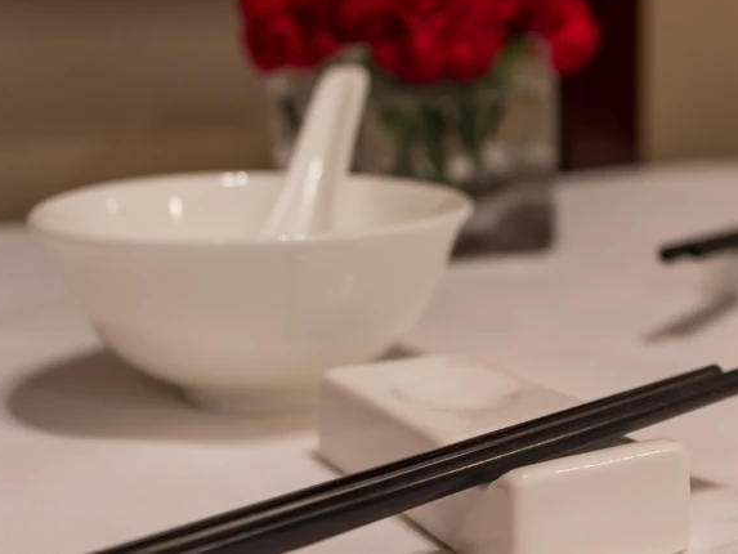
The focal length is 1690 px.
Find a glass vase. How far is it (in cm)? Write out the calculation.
Pixel: (456, 139)
Edge pixels: (268, 85), (554, 170)
Span in the image = sqrt((554 - 268)^2 + (170 - 85)^2) = 298 px
True span ≈ 11.5 cm
Distance = focal length * true span / span in the image = 1690 * 11.5 / 298 = 65.2 cm
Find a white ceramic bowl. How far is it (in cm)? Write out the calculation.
Pixel: (246, 284)
Edge pixels: (65, 276), (439, 276)
Span in the image = 439 - 65 = 374 px
True span ≈ 9.9 cm
Distance = focal length * true span / span in the image = 1690 * 9.9 / 374 = 44.7 cm
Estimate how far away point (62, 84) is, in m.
0.790
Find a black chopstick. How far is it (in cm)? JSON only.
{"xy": [434, 472], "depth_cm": 37.9}
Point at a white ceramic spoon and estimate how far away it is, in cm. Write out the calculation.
Pixel: (320, 155)
Edge pixels: (289, 237), (354, 65)
Span in the image = sqrt((354 - 289)^2 + (237 - 65)^2) = 184 px
True span ≈ 5.7 cm
Distance = focal length * true span / span in the image = 1690 * 5.7 / 184 = 52.4 cm
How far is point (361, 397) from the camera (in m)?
0.422
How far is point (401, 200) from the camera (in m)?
0.511
